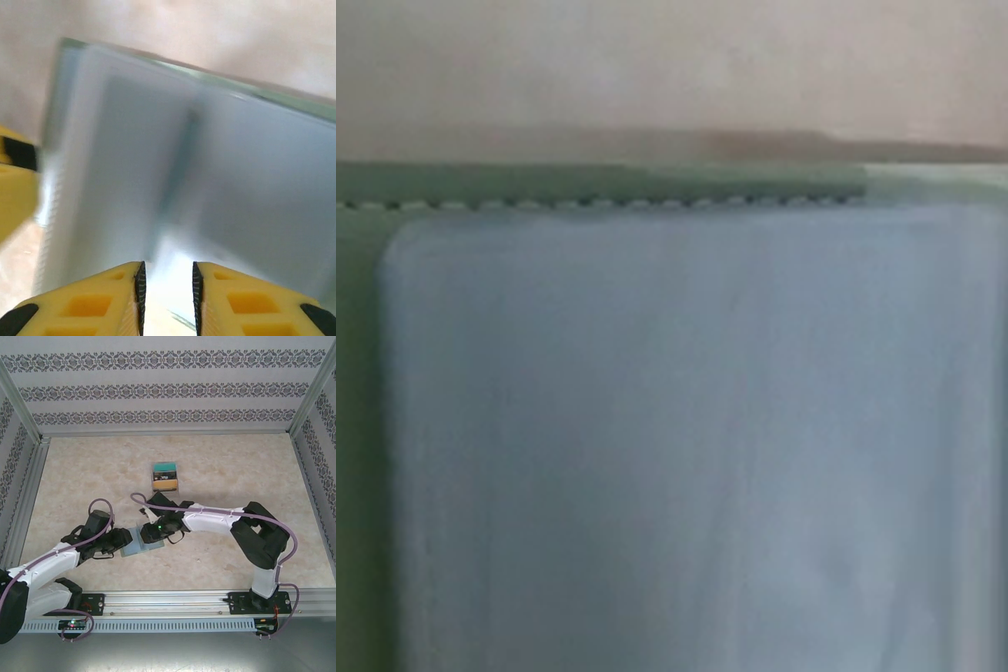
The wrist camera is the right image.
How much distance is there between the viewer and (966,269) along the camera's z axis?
0.407ft

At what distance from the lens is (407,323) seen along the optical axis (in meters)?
0.102

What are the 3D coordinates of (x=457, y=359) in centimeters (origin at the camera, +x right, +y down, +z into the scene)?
(-1.6, 0.2, 10.3)

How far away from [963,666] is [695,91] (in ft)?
0.200

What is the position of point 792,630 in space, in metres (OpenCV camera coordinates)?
(0.011, 0.027, 0.117)

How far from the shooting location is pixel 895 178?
0.409 feet

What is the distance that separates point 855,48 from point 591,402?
4.2 cm

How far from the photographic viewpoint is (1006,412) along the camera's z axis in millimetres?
128

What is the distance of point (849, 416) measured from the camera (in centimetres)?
11.8

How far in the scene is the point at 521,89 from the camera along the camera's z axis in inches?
4.23

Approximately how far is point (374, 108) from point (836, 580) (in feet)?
0.183

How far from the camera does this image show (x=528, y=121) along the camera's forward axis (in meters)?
0.108

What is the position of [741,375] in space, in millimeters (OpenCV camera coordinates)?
(6, 4, 113)

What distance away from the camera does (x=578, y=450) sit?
107 mm

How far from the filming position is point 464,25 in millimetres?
105

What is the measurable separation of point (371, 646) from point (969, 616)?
5.8cm

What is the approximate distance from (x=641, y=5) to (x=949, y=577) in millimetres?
59

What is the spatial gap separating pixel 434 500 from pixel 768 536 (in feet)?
0.097
